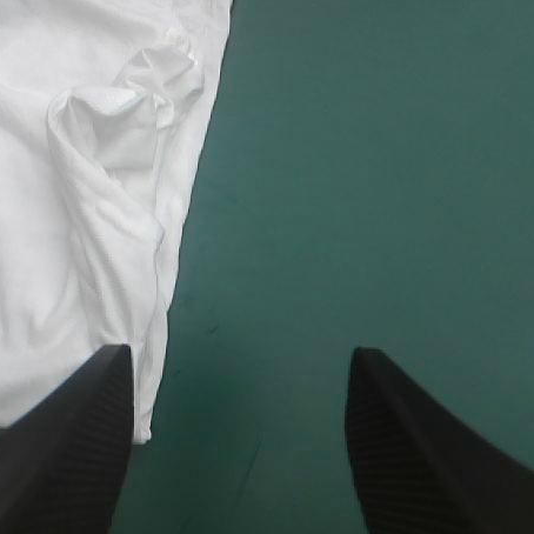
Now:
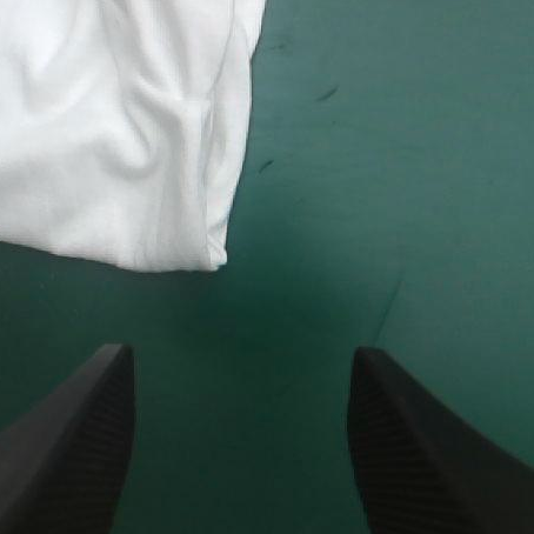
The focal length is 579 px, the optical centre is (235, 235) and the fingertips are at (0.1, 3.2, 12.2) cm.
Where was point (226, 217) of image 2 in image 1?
[151, 408]
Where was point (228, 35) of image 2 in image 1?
[155, 302]
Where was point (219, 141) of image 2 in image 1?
[148, 361]
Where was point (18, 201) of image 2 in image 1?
[22, 403]
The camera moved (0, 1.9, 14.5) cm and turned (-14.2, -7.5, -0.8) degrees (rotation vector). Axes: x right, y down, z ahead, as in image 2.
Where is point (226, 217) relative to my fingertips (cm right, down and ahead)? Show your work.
Match in image 1: (151, 408)
Lens distortion: small
Corrected for the turn = (151, 408) rotated by (14.2, 7.5, 0.8) degrees = (228, 258)
Parallax in y = 258 - 217 = 41 px
Pixels from centre = 258 - 235 = 23 px
Depth = (focal length × move down - pixels from centre × move ahead) / parallax = (579 × 1.9 - 23 × 14.5) / 41 = (1100.1 - 333.5) / 41 = 766.6 / 41 = 18.7 cm
Right of the camera = (x - centre x) × depth / focal length = (226 - 235) × 18.7 / 579 = -0.3 cm
Down from the camera = (y - centre y) × depth / focal length = (217 - 235) × 18.7 / 579 = -0.6 cm
Offset = (right, down, depth) - fingertips = (-0.3, -0.6, 18.7) - (0.1, 3.2, 12.2) = (-0.4, -3.8, 6.5) cm
Between the fingers? no
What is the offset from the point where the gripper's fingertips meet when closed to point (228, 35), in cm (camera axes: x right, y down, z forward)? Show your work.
Match in image 1: (155, 302)
Lens distortion: small
Corrected for the turn = (155, 302) rotated by (14.2, 7.5, 0.8) degrees = (232, 157)
Parallax in y = 157 - 35 = 122 px
Pixels from centre = 157 - 235 = -78 px
Depth = (focal length × move down - pixels from centre × move ahead) / parallax = (579 × 1.9 - (-78) × 14.5) / 122 = (1100.1 - (-1131)) / 122 = 2231.1 / 122 = 18.3 cm
Right of the camera = (x - centre x) × depth / focal length = (228 - 235) × 18.3 / 579 = -0.2 cm
Down from the camera = (y - centre y) × depth / focal length = (35 - 235) × 18.3 / 579 = -6.3 cm
Offset = (right, down, depth) - fingertips = (-0.2, -6.3, 18.3) - (0.1, 3.2, 12.2) = (-0.3, -9.5, 6.1) cm
Between the fingers? no
